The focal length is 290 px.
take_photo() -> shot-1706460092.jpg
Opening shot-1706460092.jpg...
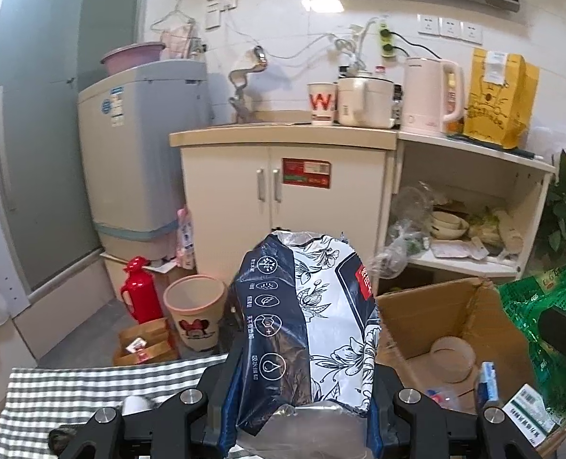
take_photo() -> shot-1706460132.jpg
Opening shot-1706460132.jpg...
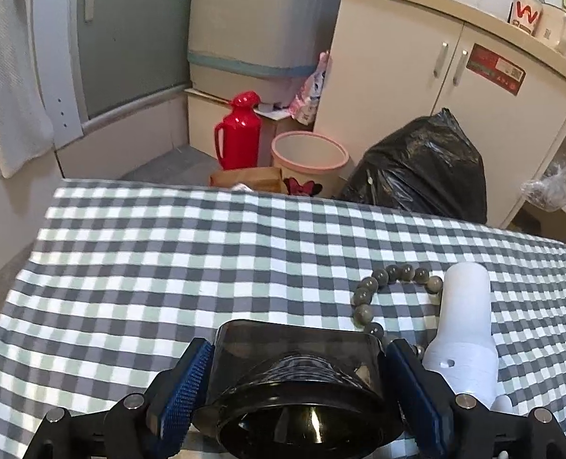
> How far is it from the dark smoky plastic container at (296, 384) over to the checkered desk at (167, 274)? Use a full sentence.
The dark smoky plastic container at (296, 384) and the checkered desk at (167, 274) are 11.6 cm apart.
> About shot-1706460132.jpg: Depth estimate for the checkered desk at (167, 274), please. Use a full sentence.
The z-distance from the camera to the checkered desk at (167, 274) is 16.5 cm.
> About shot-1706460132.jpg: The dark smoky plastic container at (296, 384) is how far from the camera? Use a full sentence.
Relative to the camera, the dark smoky plastic container at (296, 384) sits at a depth of 7.6 cm.
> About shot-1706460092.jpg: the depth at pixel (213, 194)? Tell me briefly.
The camera is separated from pixel (213, 194) by 99.0 cm.
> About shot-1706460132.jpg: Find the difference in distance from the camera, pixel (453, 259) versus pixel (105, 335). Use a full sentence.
Pixel (453, 259) is farther from the camera than pixel (105, 335) by 7.6 cm.
